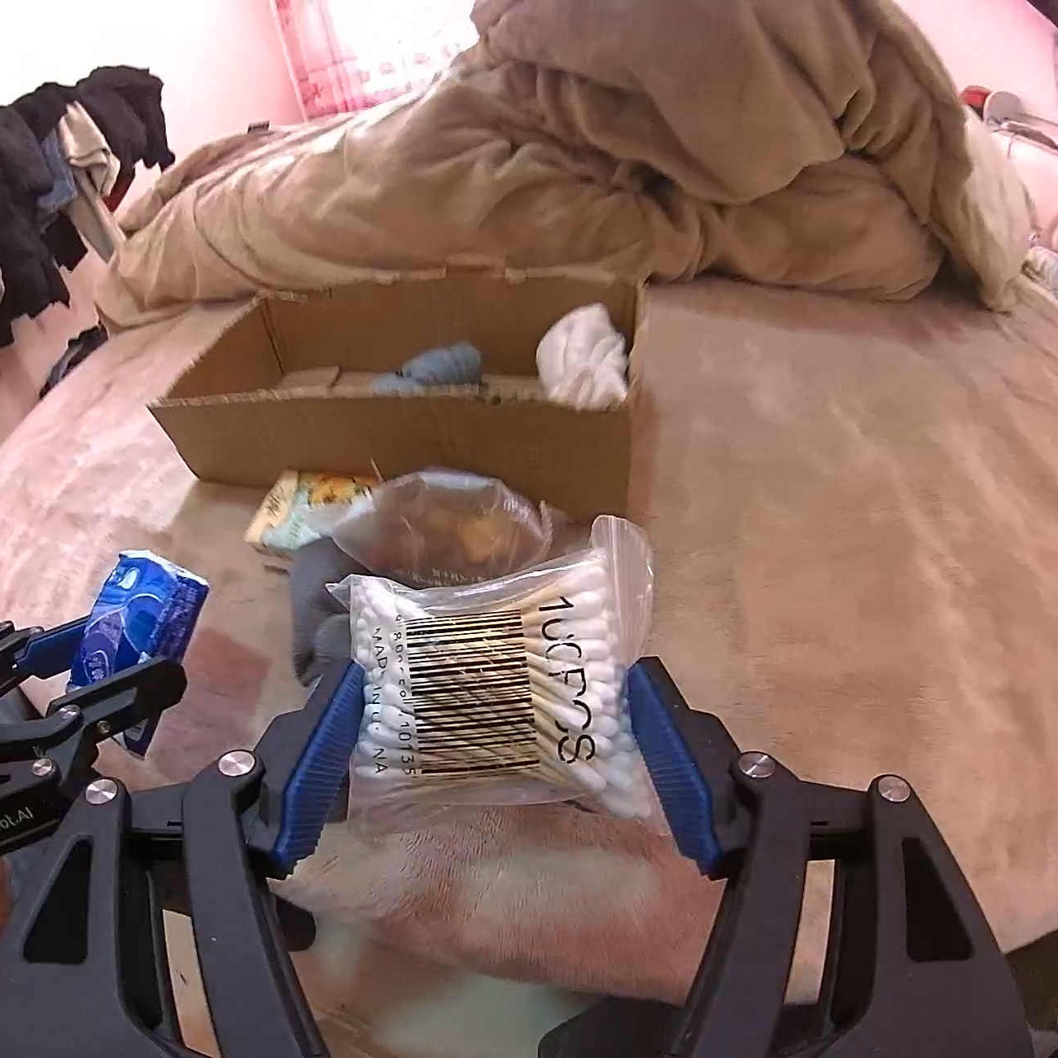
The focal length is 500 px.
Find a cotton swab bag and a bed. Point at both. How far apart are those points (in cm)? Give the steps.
Cotton swab bag: at (496, 692), depth ≈ 10.8 cm
Bed: at (870, 570), depth ≈ 17.4 cm
Offset across the image ≈ 16.5 cm
Depth offset = 17.4 - 10.8 = 6.6 cm
Total distance = √(offset across the image² + depth offset²) = √(16.5² + 6.6²) = 17.8 cm
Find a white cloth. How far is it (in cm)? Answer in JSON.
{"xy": [585, 359], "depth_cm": 22.8}
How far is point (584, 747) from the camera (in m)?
0.102
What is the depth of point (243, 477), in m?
0.258
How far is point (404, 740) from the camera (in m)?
0.107
